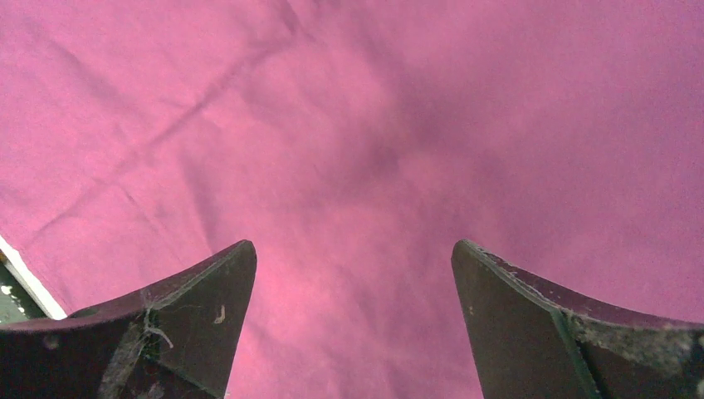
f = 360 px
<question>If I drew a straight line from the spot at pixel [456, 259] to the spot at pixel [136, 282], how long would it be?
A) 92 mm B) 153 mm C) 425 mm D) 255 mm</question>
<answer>D</answer>
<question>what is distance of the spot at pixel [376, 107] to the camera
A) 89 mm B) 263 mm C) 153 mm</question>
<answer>B</answer>
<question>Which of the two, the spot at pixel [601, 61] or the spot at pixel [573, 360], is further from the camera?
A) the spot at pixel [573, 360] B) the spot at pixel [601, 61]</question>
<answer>B</answer>
